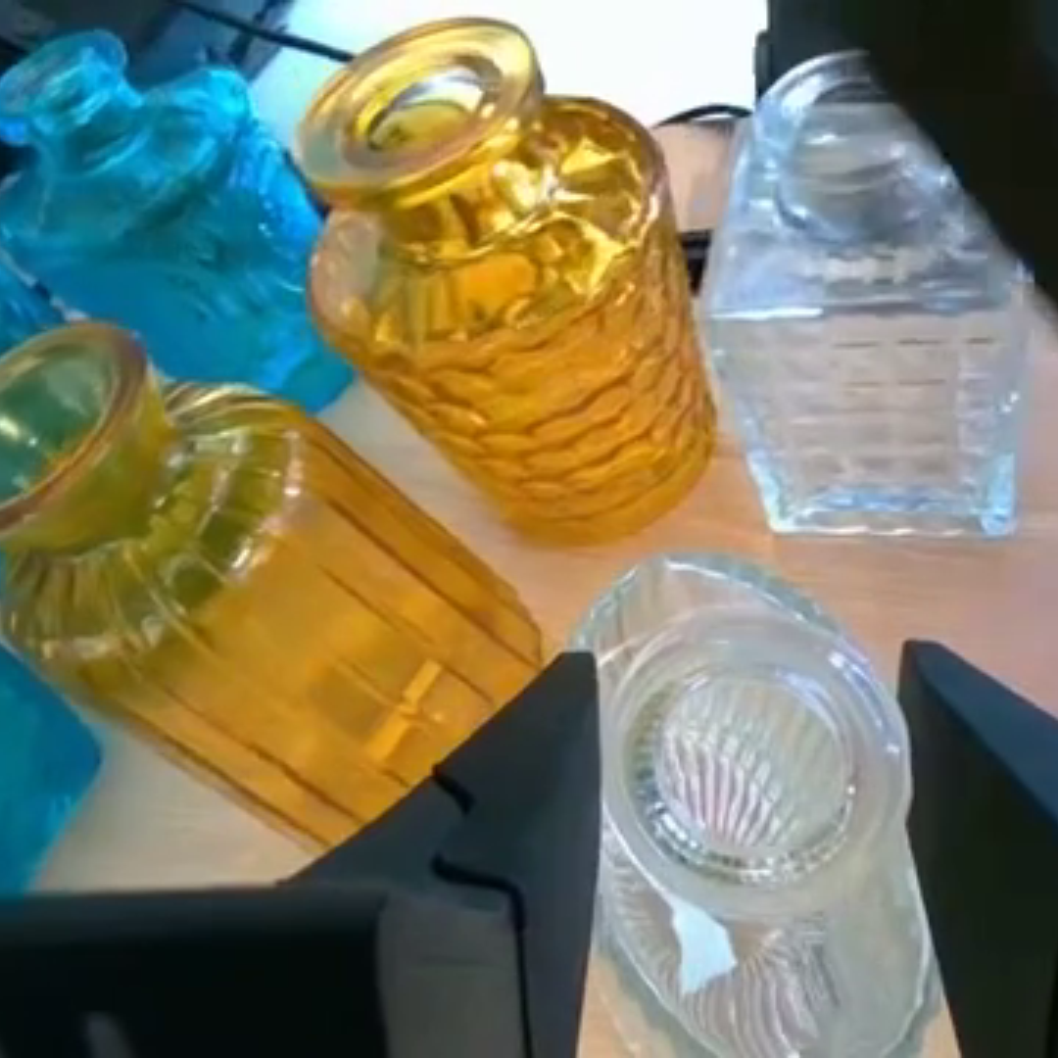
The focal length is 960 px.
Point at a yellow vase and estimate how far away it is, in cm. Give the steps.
Location: (245, 603)
Opposite edges: (100, 707), (330, 435)
Size in pixels = sqrt((330 - 100)**2 + (707 - 435)**2) = 356 px
Actual size ~ 5.4 cm
Depth = focal length * actual size / size in pixels = 960 * 5.4 / 356 = 14.6 cm
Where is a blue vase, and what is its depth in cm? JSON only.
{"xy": [154, 216], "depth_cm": 21.6}
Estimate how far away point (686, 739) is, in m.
0.125
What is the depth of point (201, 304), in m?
0.229
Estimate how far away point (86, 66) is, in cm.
21.2
